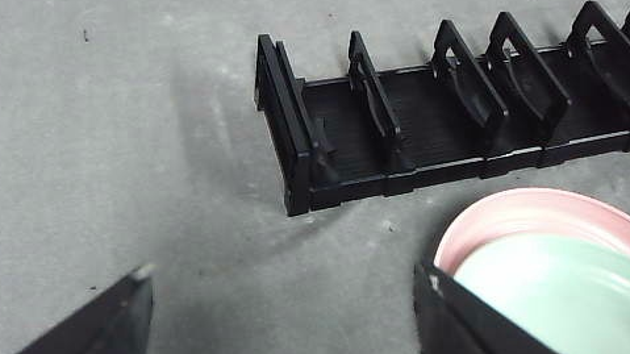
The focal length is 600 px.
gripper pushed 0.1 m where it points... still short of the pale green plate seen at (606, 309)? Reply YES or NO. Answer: YES
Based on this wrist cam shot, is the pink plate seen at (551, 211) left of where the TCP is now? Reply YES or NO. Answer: NO
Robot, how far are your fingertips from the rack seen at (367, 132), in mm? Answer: 381 mm away.
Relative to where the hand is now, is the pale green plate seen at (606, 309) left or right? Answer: Right, no doubt.
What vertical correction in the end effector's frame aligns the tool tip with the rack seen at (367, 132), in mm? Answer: In the gripper's frame, the vertical correction needed to align with the rack seen at (367, 132) is 98 mm down.
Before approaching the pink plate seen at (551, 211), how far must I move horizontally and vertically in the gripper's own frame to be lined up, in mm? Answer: You'd move 202 mm to the right and 140 mm down.
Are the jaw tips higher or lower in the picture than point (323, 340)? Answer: The jaw tips are higher in the picture.
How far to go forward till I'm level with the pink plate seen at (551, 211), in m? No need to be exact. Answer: I'd say 0.30 m.
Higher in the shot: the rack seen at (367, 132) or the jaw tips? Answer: In the shot, the rack seen at (367, 132) appears higher than the jaw tips.
